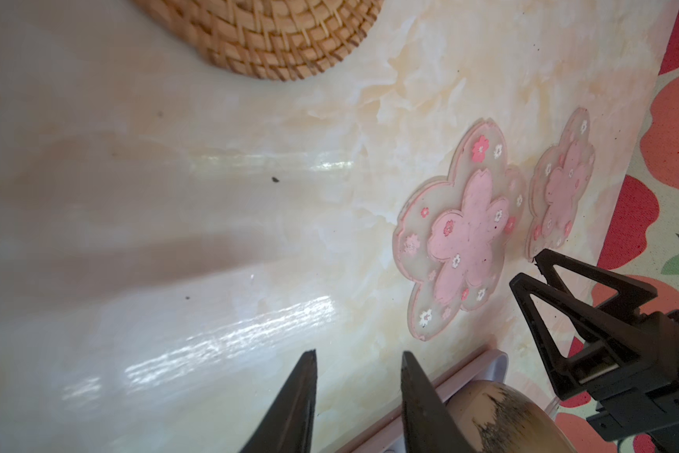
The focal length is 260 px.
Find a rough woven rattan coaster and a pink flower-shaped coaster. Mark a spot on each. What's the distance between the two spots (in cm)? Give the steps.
Rough woven rattan coaster: pixel (266, 31), depth ≈ 8.8 cm
Pink flower-shaped coaster: pixel (458, 219), depth ≈ 19.1 cm
Gap in the image plane ≈ 12.1 cm
Depth gap = 19.1 - 8.8 = 10.3 cm
Total distance = √(gap in the image plane² + depth gap²) = √(12.1² + 10.3²) = 15.9 cm
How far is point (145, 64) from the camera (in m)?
0.078
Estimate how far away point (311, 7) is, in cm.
9.5
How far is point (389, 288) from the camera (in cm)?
16.6
